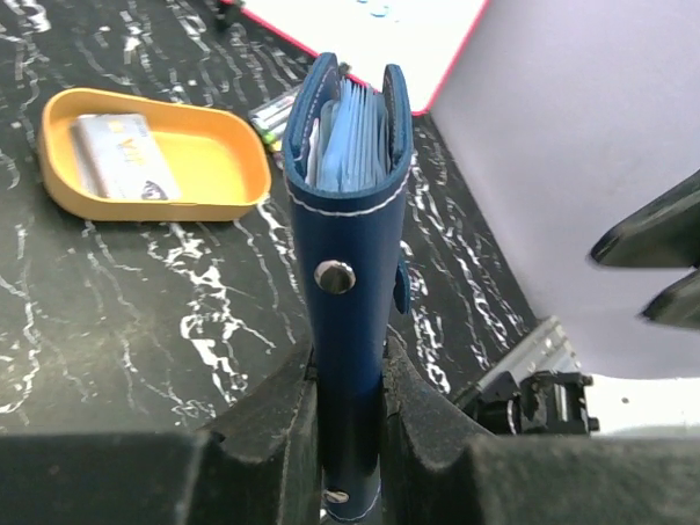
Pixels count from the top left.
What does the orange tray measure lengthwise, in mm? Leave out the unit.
194
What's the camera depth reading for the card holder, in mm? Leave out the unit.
93
